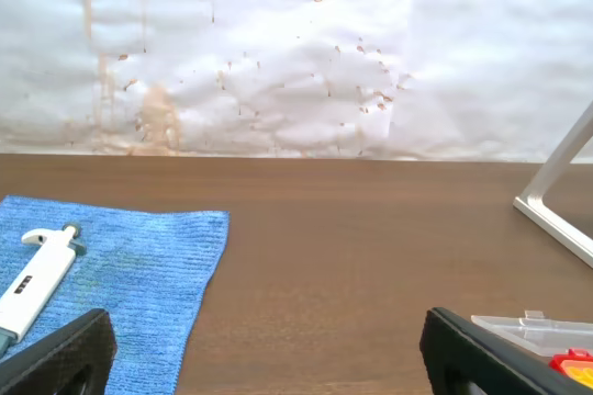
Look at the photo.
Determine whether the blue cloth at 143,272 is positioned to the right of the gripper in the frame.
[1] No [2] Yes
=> 1
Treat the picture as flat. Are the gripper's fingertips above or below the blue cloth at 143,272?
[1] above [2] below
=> 2
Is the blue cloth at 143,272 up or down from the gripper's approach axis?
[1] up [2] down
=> 2
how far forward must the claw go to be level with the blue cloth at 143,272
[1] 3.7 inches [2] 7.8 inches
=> 2
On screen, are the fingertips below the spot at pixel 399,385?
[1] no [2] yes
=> 1
